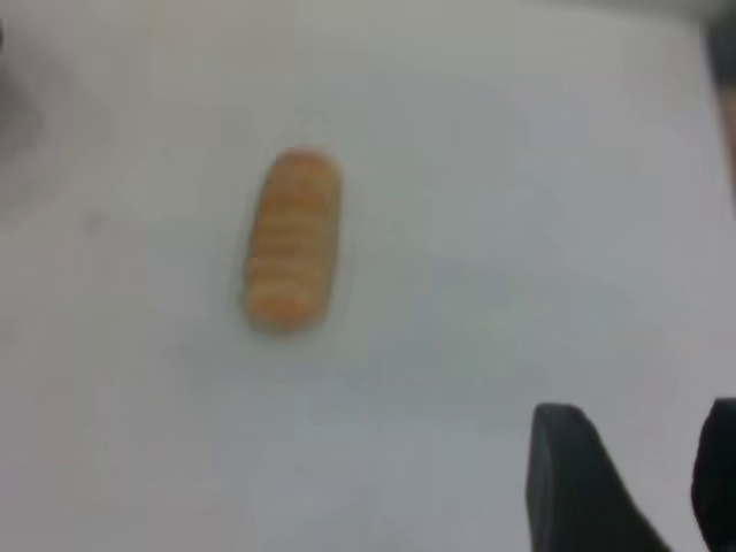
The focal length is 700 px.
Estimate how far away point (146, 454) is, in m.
0.442
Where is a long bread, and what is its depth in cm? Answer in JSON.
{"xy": [293, 235], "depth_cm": 48.3}
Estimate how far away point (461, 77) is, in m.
0.631
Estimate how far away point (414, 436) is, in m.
0.460
